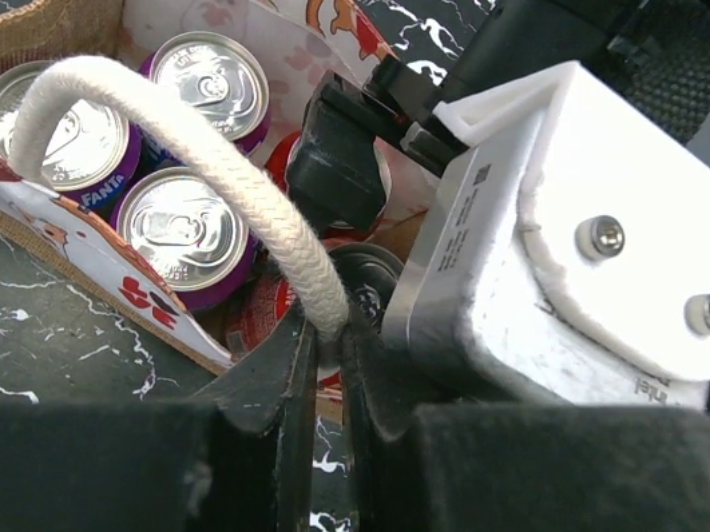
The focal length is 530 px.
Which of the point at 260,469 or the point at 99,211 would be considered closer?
the point at 260,469

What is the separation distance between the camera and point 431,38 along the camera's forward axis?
432mm

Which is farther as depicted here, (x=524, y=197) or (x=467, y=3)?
(x=467, y=3)

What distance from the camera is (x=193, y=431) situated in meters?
0.04

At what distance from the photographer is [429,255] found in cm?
10.6

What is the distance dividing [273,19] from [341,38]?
3.5cm

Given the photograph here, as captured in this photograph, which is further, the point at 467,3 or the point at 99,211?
the point at 467,3

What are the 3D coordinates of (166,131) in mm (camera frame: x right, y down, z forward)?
(-35, -25, 95)

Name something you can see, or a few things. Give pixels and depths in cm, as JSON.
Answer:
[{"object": "canvas bag", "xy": [44, 18], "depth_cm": 17.8}]

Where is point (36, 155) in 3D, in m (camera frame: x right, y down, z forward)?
(-0.096, -0.033, 0.153)

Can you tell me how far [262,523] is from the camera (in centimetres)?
6.3

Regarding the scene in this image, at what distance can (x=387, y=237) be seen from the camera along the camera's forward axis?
0.31 metres

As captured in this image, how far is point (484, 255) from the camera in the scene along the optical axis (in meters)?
0.08

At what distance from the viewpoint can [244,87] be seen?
0.24 meters

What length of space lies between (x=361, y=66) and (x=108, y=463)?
25.5 centimetres

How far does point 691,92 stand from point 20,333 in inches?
12.71

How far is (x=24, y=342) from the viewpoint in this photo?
0.938 ft

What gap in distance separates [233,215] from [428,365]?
154mm
